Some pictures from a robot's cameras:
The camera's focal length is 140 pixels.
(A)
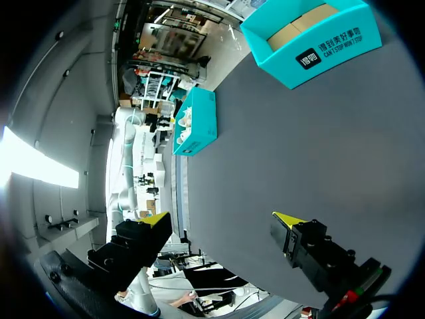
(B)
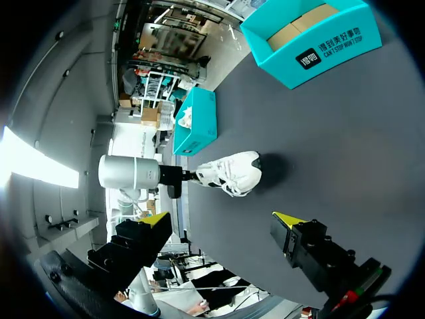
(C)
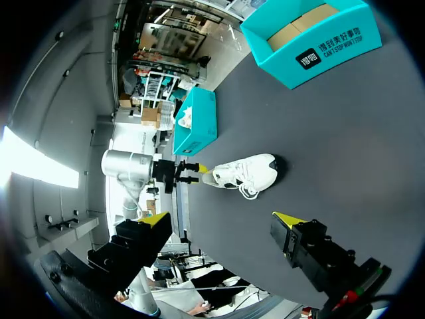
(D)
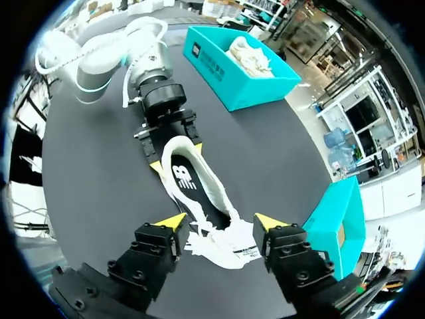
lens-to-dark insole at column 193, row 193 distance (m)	0.266
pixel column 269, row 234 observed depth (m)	0.076
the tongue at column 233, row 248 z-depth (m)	0.225
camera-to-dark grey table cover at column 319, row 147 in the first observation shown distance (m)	0.272
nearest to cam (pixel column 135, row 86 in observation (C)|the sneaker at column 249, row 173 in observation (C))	sneaker at column 249, row 173 in observation (C)
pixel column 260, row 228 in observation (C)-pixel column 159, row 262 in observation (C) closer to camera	pixel column 260, row 228 in observation (C)
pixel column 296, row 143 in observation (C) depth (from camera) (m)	0.329
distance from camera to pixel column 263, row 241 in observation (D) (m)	0.084
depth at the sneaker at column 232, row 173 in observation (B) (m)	0.343
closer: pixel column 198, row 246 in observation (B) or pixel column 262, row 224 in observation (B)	pixel column 262, row 224 in observation (B)
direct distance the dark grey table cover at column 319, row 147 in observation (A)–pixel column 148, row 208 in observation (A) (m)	4.776
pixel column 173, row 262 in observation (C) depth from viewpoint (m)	1.795
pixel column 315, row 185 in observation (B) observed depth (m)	0.275
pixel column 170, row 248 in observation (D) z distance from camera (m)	0.070
